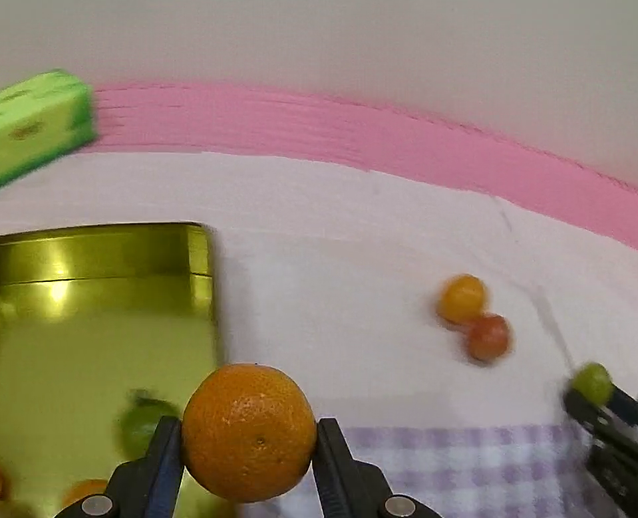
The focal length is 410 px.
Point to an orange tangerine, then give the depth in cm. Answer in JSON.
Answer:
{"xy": [249, 433], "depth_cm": 9.7}

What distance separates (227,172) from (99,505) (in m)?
0.308

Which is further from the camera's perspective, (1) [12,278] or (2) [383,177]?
(2) [383,177]

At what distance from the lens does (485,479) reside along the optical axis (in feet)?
0.680

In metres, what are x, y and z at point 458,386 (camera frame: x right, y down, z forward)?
(0.093, 0.079, 0.248)

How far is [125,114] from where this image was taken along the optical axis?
1.278 feet

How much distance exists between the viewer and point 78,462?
0.161 metres

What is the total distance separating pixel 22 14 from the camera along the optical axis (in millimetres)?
325

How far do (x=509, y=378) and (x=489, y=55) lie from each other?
1.305 feet

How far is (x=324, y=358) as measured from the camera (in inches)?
9.43

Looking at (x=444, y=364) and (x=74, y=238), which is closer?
(x=74, y=238)

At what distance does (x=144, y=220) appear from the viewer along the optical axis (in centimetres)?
28.6

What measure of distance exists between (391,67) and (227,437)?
1.551ft

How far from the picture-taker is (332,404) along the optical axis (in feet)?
0.721

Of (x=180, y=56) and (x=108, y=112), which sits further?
(x=180, y=56)

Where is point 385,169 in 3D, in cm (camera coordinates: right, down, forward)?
(6.7, -8.9, 39.6)

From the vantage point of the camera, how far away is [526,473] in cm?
21.5

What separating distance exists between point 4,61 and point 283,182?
1.312ft
